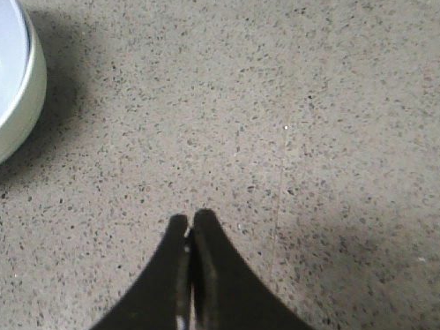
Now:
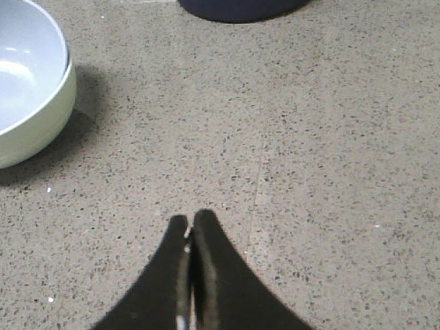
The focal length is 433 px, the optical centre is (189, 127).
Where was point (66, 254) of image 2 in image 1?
[60, 287]
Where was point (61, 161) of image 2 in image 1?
[40, 159]
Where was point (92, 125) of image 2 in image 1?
[72, 106]
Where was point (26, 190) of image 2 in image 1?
[4, 198]
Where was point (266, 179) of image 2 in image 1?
[290, 191]
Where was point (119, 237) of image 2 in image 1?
[119, 267]
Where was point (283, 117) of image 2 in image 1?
[310, 100]
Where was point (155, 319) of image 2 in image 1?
on the gripper
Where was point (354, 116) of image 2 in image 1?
[399, 100]
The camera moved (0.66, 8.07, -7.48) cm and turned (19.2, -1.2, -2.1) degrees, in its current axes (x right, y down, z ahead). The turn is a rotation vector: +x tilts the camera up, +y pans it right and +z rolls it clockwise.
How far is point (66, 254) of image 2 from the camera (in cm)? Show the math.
Same point in image 1: (60, 287)
Lens distortion: small
Without the rotation = (60, 287) rotated by (-19.2, 1.2, 2.1) degrees = (34, 475)
Shift in y = 475 - 254 = 221 px
Pixels from centre = 475 - 127 = 348 px
Depth = (focal length * move down - pixels from centre * move ahead) / shift = (433 * 8.07 - 348 * (-7.48)) / 221 = (3494.31 - (-2603.04)) / 221 = 6097.35 / 221 = 27.6 cm
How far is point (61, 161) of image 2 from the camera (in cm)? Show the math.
Same point in image 1: (40, 159)
Lens distortion: small
Without the rotation = (40, 159) rotated by (-19.2, 1.2, 2.1) degrees = (34, 308)
Shift in y = 308 - 161 = 147 px
Pixels from centre = 308 - 127 = 181 px
Depth = (focal length * move down - pixels from centre * move ahead) / shift = (433 * 8.07 - 181 * (-7.48)) / 147 = (3494.31 - (-1353.88)) / 147 = 4848.19 / 147 = 33.0 cm
